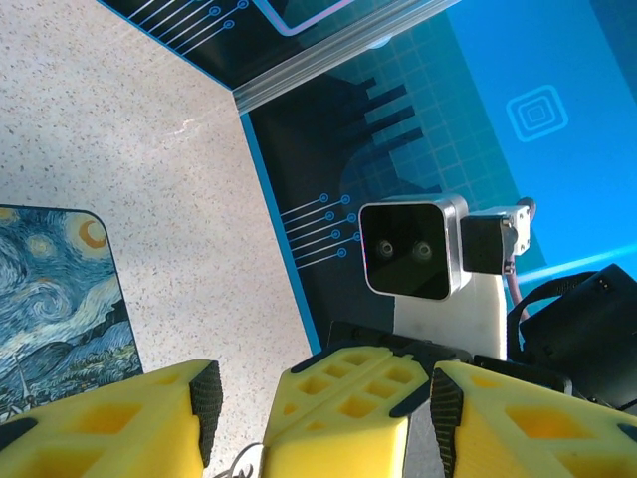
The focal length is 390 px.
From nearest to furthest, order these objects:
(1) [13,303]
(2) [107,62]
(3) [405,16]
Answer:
(1) [13,303] → (2) [107,62] → (3) [405,16]

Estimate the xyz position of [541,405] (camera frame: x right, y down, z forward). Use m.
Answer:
(0.040, 0.030, 0.068)

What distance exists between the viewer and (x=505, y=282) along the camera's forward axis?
19.5 centimetres

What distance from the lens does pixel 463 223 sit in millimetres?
154

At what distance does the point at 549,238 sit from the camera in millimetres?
615

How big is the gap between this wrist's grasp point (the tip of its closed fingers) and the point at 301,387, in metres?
0.040

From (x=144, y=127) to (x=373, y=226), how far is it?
1.318 feet

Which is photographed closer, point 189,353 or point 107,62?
point 189,353

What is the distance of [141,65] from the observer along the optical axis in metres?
0.508

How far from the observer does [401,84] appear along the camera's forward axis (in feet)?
2.299

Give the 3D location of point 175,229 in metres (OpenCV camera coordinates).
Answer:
(-0.169, -0.011, 0.458)

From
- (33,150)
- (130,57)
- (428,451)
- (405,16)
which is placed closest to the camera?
(428,451)

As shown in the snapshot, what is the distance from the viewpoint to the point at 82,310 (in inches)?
9.24

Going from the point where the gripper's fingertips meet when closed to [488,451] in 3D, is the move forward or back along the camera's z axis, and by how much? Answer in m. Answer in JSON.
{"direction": "back", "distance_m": 0.030}

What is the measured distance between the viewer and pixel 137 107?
1.546ft

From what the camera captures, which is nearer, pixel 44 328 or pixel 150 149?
pixel 44 328

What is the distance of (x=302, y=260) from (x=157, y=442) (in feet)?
2.288

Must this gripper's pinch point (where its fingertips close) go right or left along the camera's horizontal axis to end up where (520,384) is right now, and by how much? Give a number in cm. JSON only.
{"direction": "right", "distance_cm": 3.8}

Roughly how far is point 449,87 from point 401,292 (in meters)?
0.611

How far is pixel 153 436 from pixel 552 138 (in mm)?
711

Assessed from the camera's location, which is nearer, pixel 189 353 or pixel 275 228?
pixel 189 353

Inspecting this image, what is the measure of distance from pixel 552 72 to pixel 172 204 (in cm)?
61.6

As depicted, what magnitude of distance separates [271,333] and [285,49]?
1.665 ft

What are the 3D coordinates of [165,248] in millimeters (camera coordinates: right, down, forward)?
(-171, 11, 432)

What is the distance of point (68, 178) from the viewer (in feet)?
1.139

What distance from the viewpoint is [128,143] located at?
0.434 metres

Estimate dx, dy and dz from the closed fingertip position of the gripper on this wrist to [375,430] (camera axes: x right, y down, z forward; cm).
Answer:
(1.4, 1.7, 0.9)
